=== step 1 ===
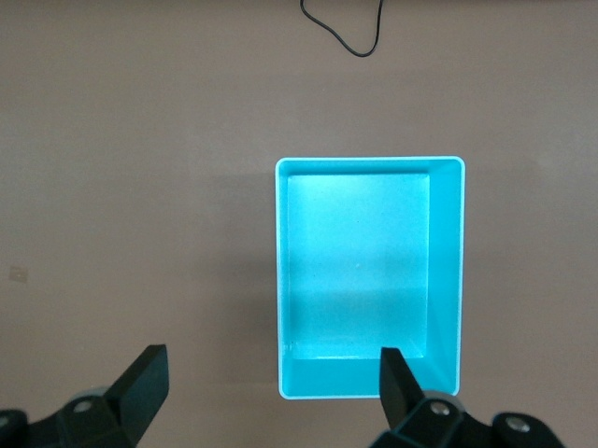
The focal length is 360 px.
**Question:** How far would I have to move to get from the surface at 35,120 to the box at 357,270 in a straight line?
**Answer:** About 21.9 inches apart.

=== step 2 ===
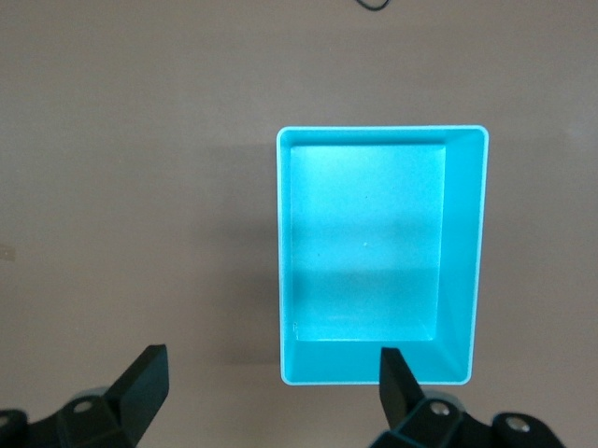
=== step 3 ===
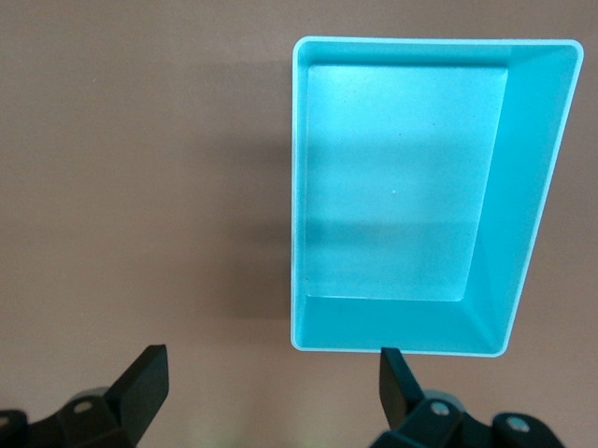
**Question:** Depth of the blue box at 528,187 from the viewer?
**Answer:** I'd estimate 14.1 inches.

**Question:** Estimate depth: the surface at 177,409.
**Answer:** Close to 22.7 inches.

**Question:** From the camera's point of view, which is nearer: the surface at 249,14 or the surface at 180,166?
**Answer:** The surface at 249,14 is nearer.

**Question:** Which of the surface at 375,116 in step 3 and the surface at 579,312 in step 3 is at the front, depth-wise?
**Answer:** The nearer one is the surface at 375,116 in step 3.

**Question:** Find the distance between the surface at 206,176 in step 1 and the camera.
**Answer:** The camera is 22.1 inches from the surface at 206,176 in step 1.

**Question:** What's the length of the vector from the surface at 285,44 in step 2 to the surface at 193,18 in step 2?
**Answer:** Best guess: 5.1 inches.

